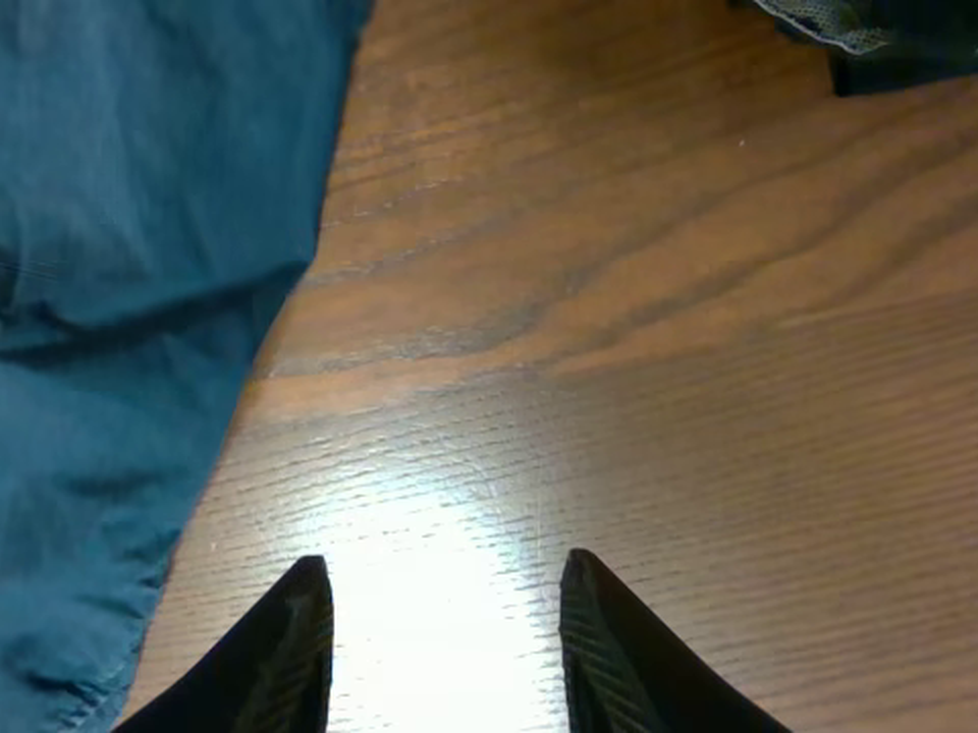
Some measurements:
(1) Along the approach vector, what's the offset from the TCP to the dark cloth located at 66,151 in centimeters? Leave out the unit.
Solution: 16.7
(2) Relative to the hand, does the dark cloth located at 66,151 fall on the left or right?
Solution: left
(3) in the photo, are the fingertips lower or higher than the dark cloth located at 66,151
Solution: lower
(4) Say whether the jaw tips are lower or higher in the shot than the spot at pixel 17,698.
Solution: higher
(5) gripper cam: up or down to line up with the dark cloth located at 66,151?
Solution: up
